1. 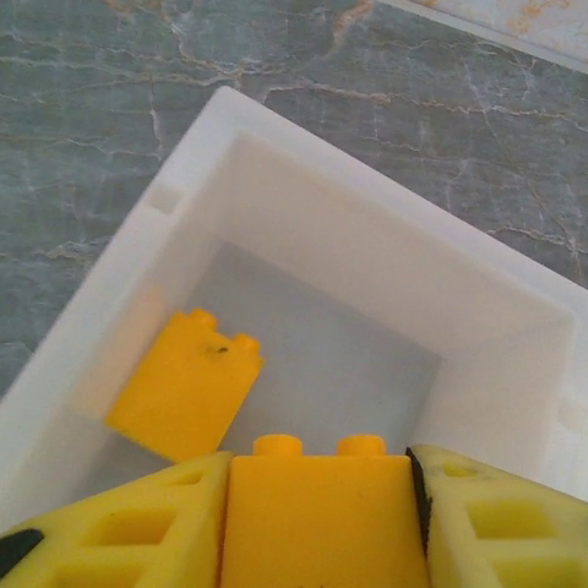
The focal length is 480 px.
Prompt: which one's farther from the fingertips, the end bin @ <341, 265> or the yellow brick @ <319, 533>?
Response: The end bin

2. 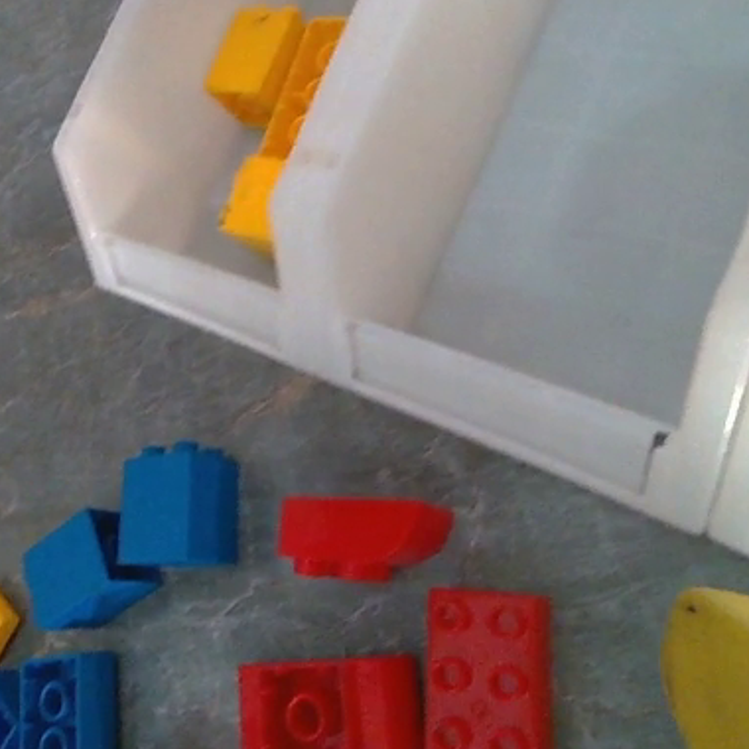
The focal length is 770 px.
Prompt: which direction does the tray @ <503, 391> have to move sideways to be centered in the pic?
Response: Left

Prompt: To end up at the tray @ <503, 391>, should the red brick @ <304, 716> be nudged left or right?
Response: Right

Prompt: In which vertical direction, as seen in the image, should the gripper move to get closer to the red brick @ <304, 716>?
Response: Down

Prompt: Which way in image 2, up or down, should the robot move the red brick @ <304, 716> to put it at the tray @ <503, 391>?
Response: Up

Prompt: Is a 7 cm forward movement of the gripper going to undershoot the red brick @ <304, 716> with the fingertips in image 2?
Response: Yes

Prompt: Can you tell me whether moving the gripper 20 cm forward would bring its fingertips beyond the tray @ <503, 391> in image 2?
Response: Yes

